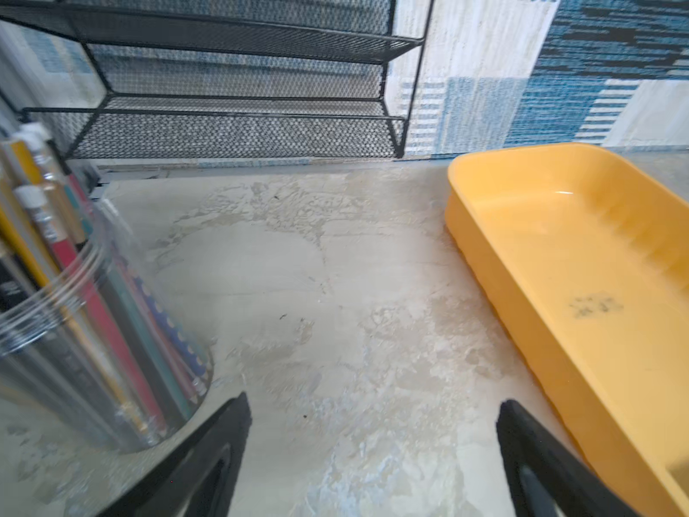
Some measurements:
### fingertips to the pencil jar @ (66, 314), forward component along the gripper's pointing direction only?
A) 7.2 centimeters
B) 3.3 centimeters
B) 3.3 centimeters

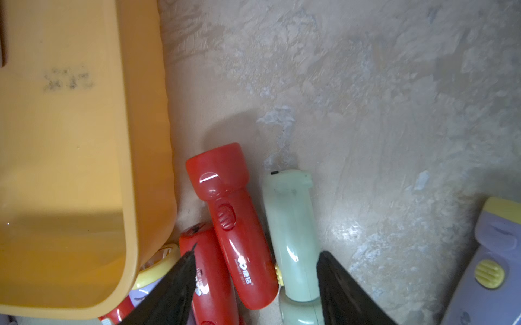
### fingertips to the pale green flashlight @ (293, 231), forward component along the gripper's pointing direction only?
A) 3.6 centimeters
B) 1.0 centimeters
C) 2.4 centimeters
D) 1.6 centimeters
A) 3.6 centimeters

